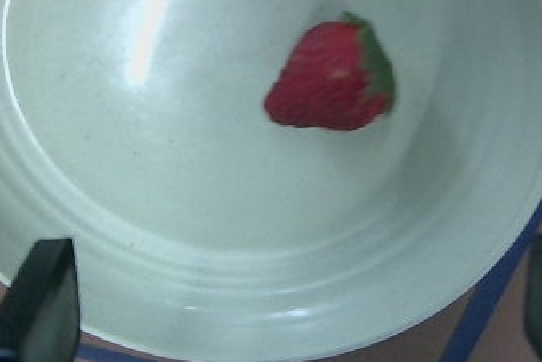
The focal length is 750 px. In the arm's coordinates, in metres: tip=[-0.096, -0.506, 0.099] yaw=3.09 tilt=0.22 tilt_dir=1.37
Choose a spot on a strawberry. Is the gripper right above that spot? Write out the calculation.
Strawberry: at (334, 85)
Where the gripper would land: (296, 96)
Gap right in the image ≈ 0.011 m
Gap up in the image ≈ 0.005 m
Image right, in the arm's axes = (cos(yaw), sin(yaw)) = (cos(3.09), sin(3.09)) = (-0.999, 0.052)
Image up, in the arm's axes = (-sin(yaw), cos(yaw)) = (-0.052, -0.999)
Move = gap right × image right + gap up × image up = 0.011 × (-0.999, 0.052) + 0.005 × (-0.052, -0.999) = (-0.011, -0.004) m
Goal = tip + move = (-0.096, -0.506) + (-0.011, -0.004) = (-0.107, -0.510) m
Distance to move = √((-0.011)² + (-0.004)²) = 0.012 m
Lined up (within 0.02 m)? 0.012 < 0.02, so yes
